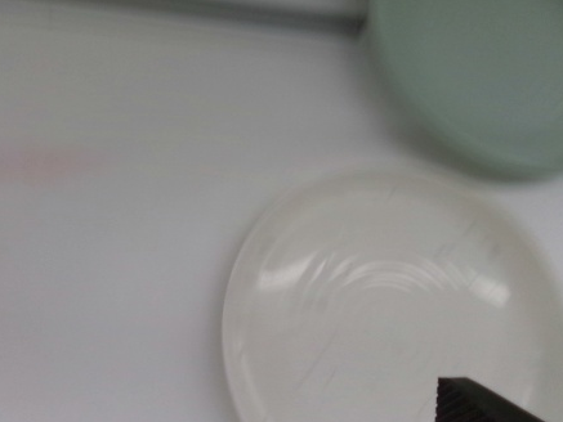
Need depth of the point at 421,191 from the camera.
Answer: approximately 0.339m
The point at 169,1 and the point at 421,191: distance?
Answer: approximately 0.184m
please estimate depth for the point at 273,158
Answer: approximately 0.329m
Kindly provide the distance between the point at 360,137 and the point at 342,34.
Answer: approximately 0.067m
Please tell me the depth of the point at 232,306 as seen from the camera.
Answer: approximately 0.305m
